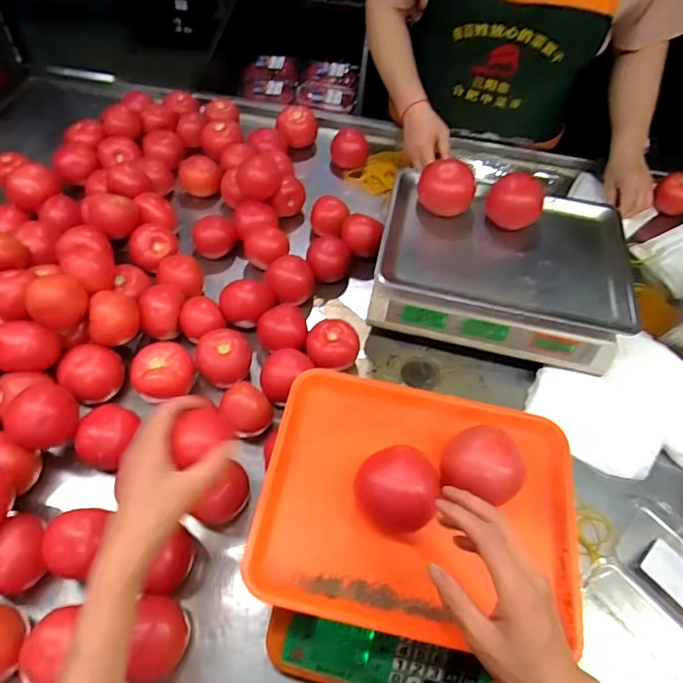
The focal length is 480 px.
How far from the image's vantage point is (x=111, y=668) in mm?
330

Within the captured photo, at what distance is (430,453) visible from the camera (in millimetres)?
508

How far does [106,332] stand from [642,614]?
0.70 metres

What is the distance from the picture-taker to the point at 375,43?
869 millimetres

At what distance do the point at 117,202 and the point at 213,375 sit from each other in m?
0.30

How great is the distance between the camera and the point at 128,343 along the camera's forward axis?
67.2cm

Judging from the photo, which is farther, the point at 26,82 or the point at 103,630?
the point at 26,82

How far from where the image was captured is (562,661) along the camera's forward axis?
0.31 m

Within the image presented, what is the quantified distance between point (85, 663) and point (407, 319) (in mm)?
503

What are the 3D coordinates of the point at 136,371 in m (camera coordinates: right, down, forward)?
(-0.258, 0.038, 0.601)

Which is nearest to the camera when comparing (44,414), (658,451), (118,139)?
(44,414)

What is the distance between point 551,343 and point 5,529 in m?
0.68

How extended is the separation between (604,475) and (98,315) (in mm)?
673

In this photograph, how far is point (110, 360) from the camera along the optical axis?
0.62 m

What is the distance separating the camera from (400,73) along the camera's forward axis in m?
0.86

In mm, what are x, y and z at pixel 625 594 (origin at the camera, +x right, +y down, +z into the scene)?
(312, 278, 535)

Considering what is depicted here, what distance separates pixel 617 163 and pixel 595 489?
622mm

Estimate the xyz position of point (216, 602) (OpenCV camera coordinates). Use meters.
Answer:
(-0.134, 0.278, 0.509)

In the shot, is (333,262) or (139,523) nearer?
(139,523)

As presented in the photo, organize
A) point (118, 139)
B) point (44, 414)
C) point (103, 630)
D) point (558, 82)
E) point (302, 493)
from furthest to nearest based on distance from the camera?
point (558, 82) > point (118, 139) > point (44, 414) > point (302, 493) > point (103, 630)

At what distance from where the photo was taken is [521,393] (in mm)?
685

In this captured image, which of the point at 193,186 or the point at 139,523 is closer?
the point at 139,523

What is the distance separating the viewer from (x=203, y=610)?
50.4 centimetres
